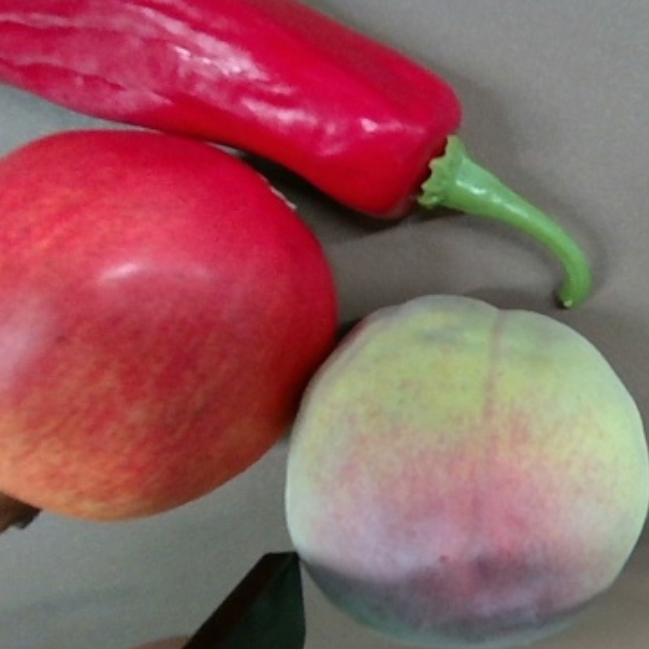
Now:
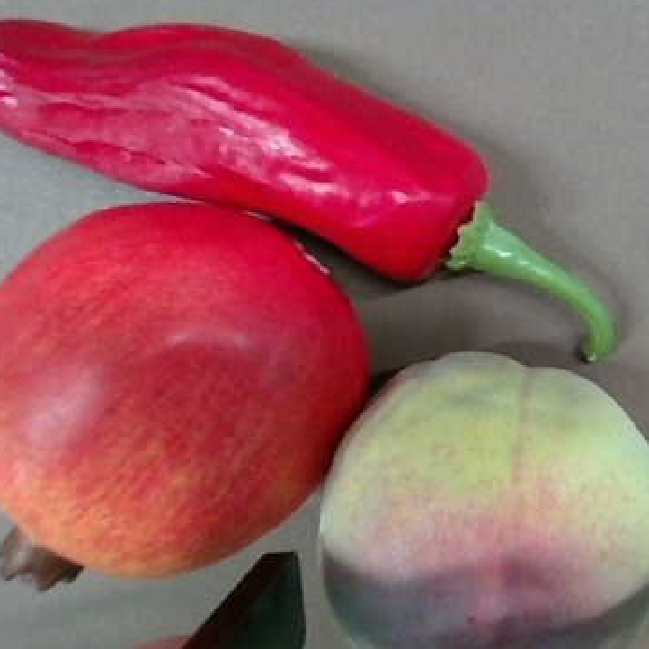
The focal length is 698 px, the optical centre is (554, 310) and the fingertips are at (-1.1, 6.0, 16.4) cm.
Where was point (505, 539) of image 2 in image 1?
[477, 475]
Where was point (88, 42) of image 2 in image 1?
out of view
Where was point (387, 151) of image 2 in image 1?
[355, 78]
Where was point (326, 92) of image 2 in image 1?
[290, 15]
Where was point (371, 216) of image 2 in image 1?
[339, 144]
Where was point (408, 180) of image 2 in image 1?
[378, 108]
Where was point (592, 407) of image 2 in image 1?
[566, 345]
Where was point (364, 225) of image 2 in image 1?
[331, 154]
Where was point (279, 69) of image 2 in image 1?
out of view
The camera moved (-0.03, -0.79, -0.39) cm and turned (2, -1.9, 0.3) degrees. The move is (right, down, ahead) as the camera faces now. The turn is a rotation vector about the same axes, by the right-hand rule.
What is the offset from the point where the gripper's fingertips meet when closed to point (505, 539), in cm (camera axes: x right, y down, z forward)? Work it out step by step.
Same point in image 1: (477, 475)
Lens distortion: small
With the camera's turn undone = (477, 475) rotated by (-2, 1.9, -0.3) degrees = (501, 501)
Parallax in y = 501 - 539 = -38 px
Pixels from centre = 501 - 310 = 191 px
Depth = (focal length * move down - pixels from centre * move ahead) / parallax = (698 * (-0.79) - 191 * (-0.39)) / (-38) = (-551.42 - (-74.49)) / (-38) = -476.93 / (-38) = 12.6 cm
Right of the camera = (x - centre x) * depth / focal length = (505 - 554) * 12.6 / 698 = -0.9 cm
Down from the camera = (y - centre y) * depth / focal length = (539 - 310) * 12.6 / 698 = 4.1 cm
From the fingertips = (right, down, depth) - fingertips = (-0.9, 4.1, 12.6) - (-1.1, 6.0, 16.4) = (0.2, -1.9, -3.8) cm
Would closing now pinch that exact spot? no
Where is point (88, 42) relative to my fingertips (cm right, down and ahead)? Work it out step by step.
Same point in image 1: out of view, so can't triangulate
Depth ~ 15.6 cm
Right of the camera = (x - centre x) * depth / focal length = (88 - 554) * 15.6 / 698 = -10.4 cm
Down from the camera = (y - centre y) * depth / focal length = (42 - 310) * 15.6 / 698 = -6.0 cm
From the fingertips = (right, down, depth) - fingertips = (-10.4, -6.0, 15.6) - (-1.1, 6.0, 16.4) = (-9.3, -12.0, -0.8) cm
Would closing now pinch that exact spot? no
